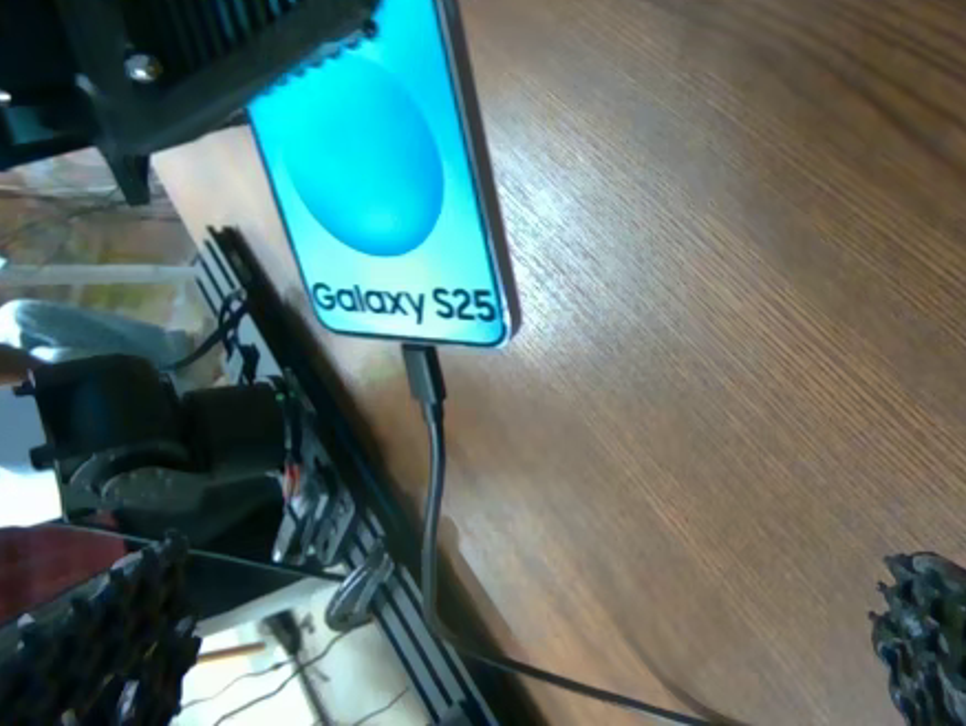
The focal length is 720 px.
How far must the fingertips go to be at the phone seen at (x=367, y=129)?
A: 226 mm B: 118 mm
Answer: B
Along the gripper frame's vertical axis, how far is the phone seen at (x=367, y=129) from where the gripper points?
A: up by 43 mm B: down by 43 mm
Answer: A
